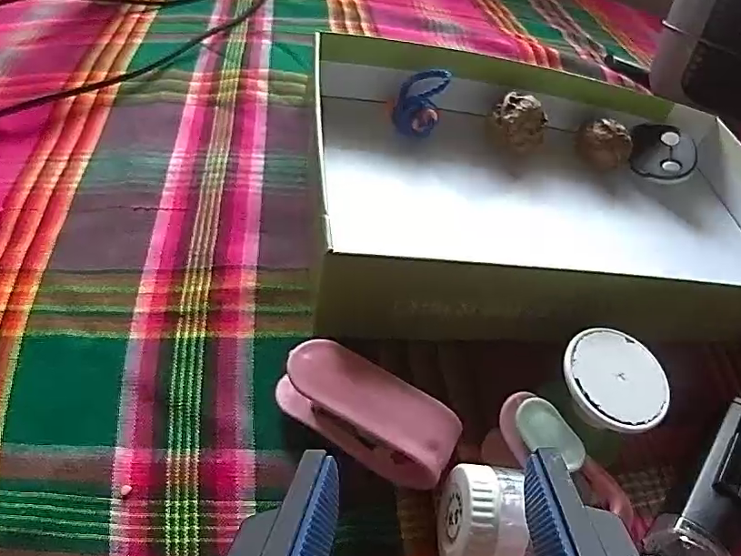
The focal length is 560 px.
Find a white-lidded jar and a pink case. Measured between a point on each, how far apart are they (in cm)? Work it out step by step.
White-lidded jar: at (616, 382), depth ≈ 14.8 cm
Pink case: at (371, 411), depth ≈ 13.4 cm
Difference in the image plane ≈ 6.6 cm
Depth difference = 14.8 − 13.4 = 1.4 cm
Straight-line distance = √(difference in the image plane² + depth difference²) = √(6.6² + 1.4²) = 6.7 cm
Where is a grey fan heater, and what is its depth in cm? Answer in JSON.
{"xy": [735, 35], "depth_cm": 31.1}
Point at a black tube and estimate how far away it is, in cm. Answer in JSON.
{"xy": [725, 478], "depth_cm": 14.7}
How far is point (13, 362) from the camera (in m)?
0.134
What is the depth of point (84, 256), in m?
0.164
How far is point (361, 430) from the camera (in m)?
0.131
